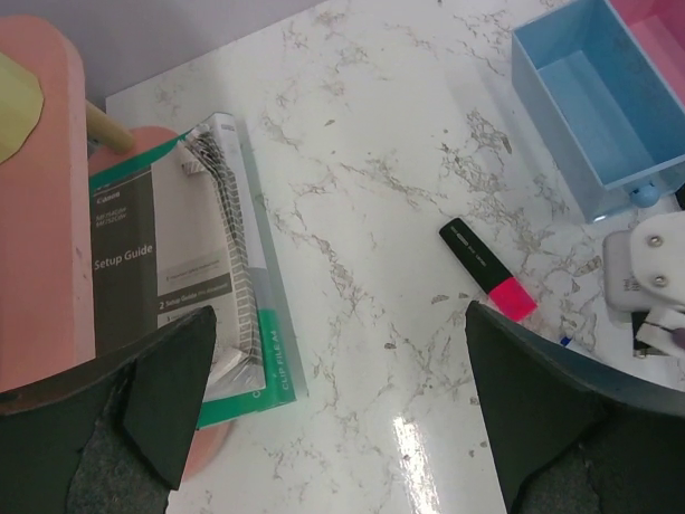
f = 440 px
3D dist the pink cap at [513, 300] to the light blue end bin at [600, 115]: 19.4 cm
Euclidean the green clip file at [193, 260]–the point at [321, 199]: 14.1 cm
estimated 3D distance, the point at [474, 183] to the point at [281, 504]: 34.2 cm
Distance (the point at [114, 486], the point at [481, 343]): 10.1 cm
